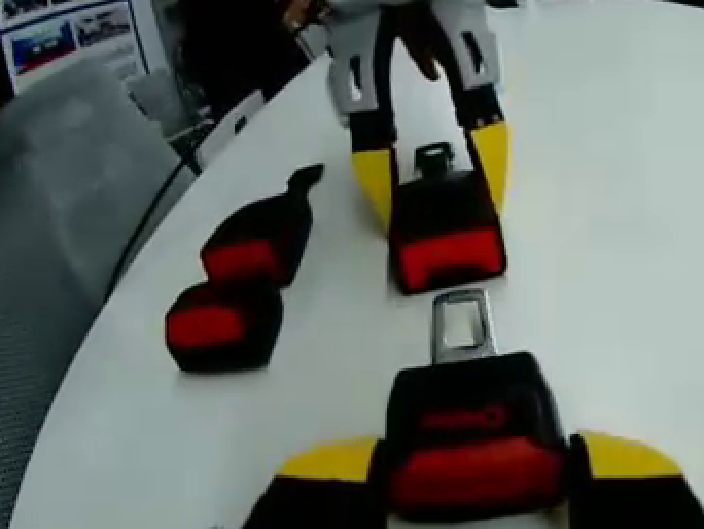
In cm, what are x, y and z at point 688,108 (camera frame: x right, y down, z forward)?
(28.9, -14.2, 28.1)

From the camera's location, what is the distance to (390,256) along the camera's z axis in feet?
0.719

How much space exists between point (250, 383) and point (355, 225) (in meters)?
0.120

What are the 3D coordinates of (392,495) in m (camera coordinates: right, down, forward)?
(0.008, 0.061, 0.104)

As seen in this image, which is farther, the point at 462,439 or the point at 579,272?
the point at 579,272

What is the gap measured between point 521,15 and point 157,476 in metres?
1.191

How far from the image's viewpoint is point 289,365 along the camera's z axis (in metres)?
0.185

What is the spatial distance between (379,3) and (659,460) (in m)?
0.228

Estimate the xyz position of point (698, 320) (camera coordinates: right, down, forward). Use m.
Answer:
(0.132, 0.024, 0.129)

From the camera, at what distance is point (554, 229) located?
0.203 meters

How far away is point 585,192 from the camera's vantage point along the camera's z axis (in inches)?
8.67

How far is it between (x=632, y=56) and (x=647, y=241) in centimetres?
44.4

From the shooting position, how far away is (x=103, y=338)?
252mm

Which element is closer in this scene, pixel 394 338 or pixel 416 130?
pixel 394 338

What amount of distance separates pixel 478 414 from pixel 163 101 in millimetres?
2209

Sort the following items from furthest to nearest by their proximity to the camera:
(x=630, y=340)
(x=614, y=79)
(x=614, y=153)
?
(x=614, y=79), (x=614, y=153), (x=630, y=340)

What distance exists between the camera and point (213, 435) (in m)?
0.165

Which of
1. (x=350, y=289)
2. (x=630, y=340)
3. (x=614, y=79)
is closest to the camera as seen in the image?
(x=630, y=340)

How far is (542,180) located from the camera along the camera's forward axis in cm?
24.5

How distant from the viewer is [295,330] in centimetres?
20.2

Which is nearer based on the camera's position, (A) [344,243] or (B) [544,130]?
(A) [344,243]

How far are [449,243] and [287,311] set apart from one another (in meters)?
0.089

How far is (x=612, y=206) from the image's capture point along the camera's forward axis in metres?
0.203
